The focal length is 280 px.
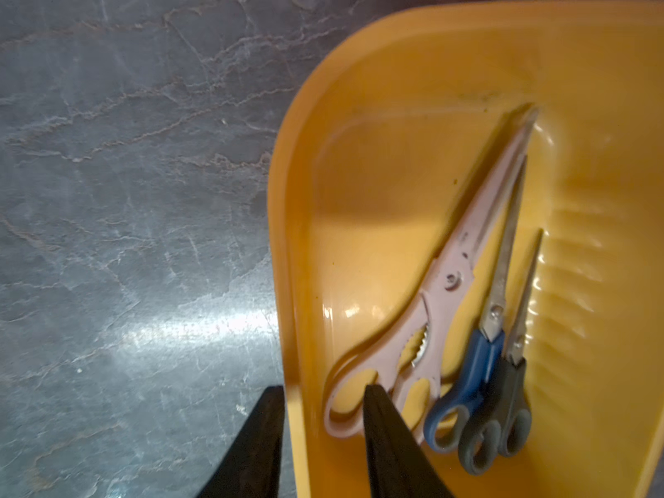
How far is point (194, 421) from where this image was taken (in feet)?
0.583

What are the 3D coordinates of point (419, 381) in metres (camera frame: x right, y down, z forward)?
(0.056, 0.079, 0.183)

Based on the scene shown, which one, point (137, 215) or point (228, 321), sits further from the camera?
point (228, 321)

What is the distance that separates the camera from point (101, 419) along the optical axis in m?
0.168

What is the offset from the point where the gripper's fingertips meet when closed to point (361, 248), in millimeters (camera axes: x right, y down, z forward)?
(20, -50, 63)

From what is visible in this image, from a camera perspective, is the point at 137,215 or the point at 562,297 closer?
the point at 137,215

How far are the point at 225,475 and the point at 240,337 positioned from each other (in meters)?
0.111

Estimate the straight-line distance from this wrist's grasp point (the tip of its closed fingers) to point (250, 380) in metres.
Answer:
0.097

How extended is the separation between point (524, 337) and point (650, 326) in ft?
0.182

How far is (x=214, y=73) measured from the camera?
13.0 cm

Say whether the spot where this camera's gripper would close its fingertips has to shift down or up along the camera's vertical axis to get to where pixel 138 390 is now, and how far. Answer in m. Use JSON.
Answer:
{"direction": "down", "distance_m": 0.031}

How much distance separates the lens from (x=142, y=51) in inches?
4.87

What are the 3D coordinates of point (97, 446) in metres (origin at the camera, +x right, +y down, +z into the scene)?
(-0.150, 0.118, 0.173)

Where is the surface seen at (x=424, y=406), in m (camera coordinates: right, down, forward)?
(0.061, 0.097, 0.190)

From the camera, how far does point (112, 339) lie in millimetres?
156

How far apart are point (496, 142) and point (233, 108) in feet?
0.449

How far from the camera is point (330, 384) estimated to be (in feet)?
0.578

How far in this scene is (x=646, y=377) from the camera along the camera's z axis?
139mm

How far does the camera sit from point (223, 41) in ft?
0.418

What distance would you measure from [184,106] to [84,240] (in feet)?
0.276

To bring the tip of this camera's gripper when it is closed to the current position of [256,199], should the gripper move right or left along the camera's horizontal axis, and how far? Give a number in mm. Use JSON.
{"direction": "left", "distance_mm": 37}

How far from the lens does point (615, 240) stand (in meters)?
0.144

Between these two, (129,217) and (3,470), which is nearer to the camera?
(129,217)

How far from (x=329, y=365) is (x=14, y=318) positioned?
17.7cm

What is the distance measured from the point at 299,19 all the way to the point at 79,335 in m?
0.196
